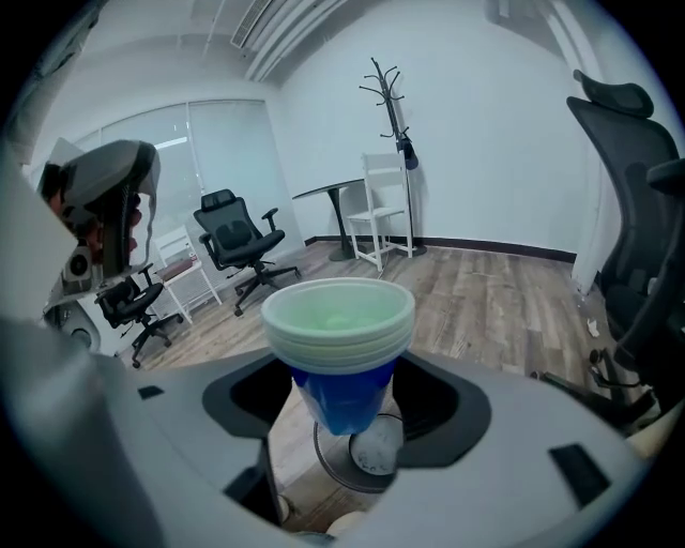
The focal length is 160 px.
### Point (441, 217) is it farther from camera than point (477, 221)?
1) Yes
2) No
1)

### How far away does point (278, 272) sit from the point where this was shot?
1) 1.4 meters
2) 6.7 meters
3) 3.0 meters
1)

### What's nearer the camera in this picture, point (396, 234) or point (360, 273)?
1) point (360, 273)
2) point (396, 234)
1)

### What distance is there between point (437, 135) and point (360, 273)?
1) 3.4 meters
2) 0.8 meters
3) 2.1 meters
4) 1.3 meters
4)

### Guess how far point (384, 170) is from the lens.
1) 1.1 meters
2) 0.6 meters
1)

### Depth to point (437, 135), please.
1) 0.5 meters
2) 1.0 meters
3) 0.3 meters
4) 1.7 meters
2)

